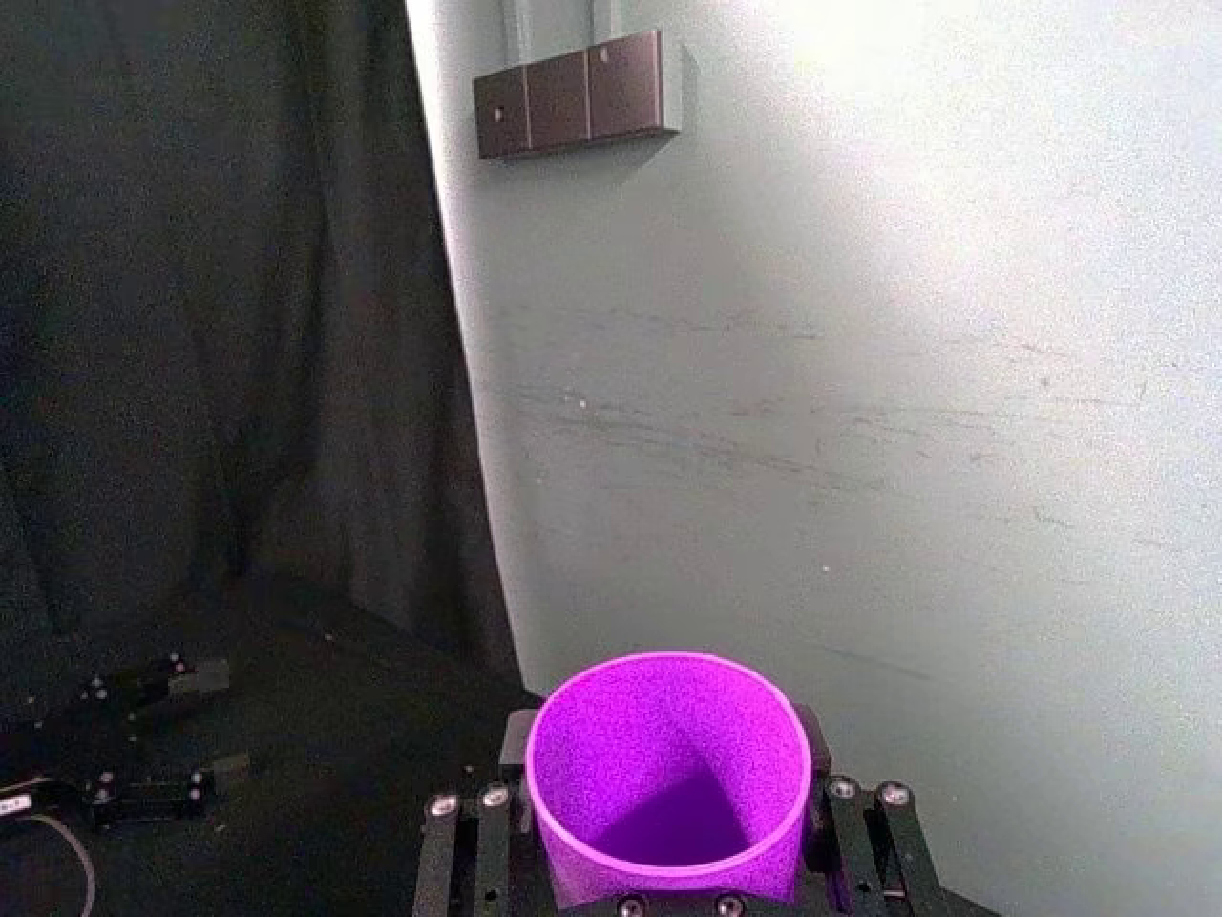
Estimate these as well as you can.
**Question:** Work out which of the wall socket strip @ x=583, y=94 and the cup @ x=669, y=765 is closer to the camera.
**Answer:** The cup

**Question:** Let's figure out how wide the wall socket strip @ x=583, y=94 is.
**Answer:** 9.2 cm

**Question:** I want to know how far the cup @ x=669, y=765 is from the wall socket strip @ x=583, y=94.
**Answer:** 76.0 cm

